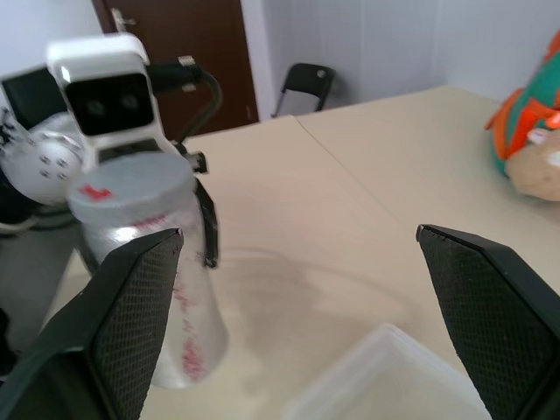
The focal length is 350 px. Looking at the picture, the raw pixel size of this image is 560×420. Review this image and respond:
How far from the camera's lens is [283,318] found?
0.30 meters

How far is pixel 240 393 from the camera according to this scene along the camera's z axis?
0.25m

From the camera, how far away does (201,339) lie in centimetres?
16.9

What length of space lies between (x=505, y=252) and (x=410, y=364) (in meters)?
0.21

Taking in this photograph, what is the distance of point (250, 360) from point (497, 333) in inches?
9.10

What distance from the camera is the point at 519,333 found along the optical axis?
2.44 inches

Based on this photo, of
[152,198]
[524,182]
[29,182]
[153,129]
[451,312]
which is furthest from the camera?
[524,182]

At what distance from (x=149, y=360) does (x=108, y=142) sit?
15.5 cm

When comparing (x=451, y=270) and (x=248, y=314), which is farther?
(x=248, y=314)

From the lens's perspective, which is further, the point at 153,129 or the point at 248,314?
the point at 248,314

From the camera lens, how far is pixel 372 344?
9.94 inches

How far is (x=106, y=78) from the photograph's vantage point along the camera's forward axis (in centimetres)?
16.9

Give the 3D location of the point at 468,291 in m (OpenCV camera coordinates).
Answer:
(0.044, 0.019, 0.077)

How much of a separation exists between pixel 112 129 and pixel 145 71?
0.04 meters

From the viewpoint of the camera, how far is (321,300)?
31.1 cm

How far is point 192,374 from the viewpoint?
0.17 meters

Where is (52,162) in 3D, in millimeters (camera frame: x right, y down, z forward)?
(-172, -37, 263)

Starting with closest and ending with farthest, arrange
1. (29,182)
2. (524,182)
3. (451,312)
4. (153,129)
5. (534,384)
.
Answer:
(534,384)
(451,312)
(153,129)
(29,182)
(524,182)

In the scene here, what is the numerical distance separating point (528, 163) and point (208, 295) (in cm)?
35.4

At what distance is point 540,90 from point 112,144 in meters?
0.42

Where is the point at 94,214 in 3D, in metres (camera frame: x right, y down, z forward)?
(-0.068, 0.002, 0.128)

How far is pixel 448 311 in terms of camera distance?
86mm

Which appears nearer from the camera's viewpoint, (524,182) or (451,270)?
(451,270)
